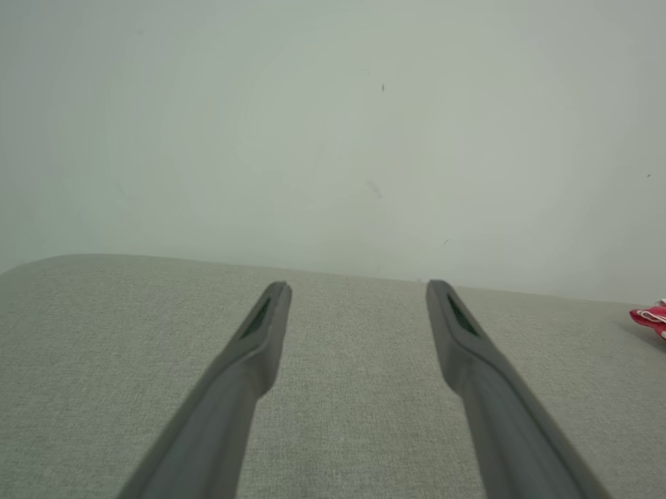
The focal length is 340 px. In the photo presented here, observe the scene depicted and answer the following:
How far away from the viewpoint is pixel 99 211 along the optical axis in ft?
1.952

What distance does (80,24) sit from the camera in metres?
0.474

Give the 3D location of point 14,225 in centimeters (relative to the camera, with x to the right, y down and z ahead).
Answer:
(-55.6, -4.2, 59.9)

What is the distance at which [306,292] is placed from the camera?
379mm

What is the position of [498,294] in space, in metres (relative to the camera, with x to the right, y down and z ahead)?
(0.222, 0.062, 0.454)

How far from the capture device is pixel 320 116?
54.3 centimetres

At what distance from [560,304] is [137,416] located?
49.8 centimetres

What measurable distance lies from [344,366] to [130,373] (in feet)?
0.513

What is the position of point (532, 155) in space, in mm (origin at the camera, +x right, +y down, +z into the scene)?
(357, -169, 593)

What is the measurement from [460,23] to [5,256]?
0.871 m

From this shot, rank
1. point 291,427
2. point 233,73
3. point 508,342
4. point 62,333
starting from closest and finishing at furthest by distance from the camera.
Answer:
point 291,427 → point 62,333 → point 508,342 → point 233,73

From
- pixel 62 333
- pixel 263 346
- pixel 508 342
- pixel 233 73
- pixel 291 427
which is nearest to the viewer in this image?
pixel 263 346

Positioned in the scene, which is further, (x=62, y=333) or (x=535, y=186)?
(x=535, y=186)

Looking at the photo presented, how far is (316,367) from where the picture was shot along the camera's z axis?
27.0 centimetres

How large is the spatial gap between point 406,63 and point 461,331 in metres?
0.539

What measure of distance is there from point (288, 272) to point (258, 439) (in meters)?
0.232

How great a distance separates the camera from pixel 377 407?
241 mm

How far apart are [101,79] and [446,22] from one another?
0.522 meters

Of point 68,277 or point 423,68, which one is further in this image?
point 423,68

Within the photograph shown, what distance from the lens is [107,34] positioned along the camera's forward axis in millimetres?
482

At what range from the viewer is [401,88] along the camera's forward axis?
0.530m

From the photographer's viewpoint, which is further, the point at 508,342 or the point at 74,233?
the point at 74,233

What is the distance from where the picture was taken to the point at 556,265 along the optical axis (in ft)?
2.296
